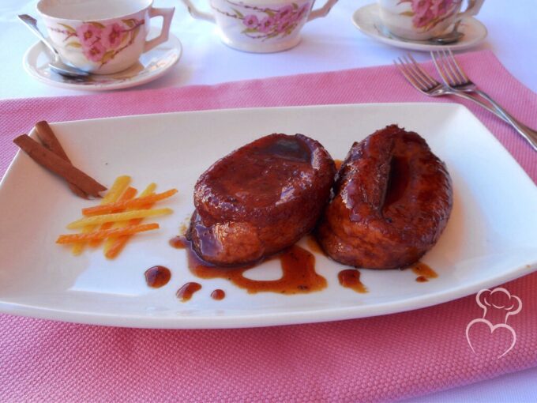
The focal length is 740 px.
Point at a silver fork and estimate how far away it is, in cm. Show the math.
Location: (432, 83)
Endpoints: (393, 62), (506, 120)
Size in the image = √((506 − 393)² + (120 − 62)²) = 127 px
Physical size ≈ 10.9 cm
Depth = focal length × physical size / size in the image = 740 × 10.9 / 127 = 63.5 cm
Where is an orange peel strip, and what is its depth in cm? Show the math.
Location: (118, 217)
Endpoints: (67, 225), (171, 209)
Size in the image = √((171 − 67)² + (225 − 209)²) = 105 px
Physical size ≈ 6.8 cm
Depth = focal length × physical size / size in the image = 740 × 6.8 / 105 = 47.9 cm
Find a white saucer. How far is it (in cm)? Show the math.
Location: (107, 82)
Endpoints: (28, 73), (178, 60)
Size in the image = √((178 − 28)² + (73 − 60)²) = 151 px
Physical size ≈ 12.9 cm
Depth = focal length × physical size / size in the image = 740 × 12.9 / 151 = 63.2 cm
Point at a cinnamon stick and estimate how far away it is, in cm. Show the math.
Location: (58, 166)
Endpoints: (15, 138), (100, 196)
Size in the image = √((100 − 15)² + (196 − 138)²) = 103 px
Physical size ≈ 6.8 cm
Depth = focal length × physical size / size in the image = 740 × 6.8 / 103 = 48.9 cm
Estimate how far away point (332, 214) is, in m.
0.453
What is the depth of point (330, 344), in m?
0.408
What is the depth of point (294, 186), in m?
0.448
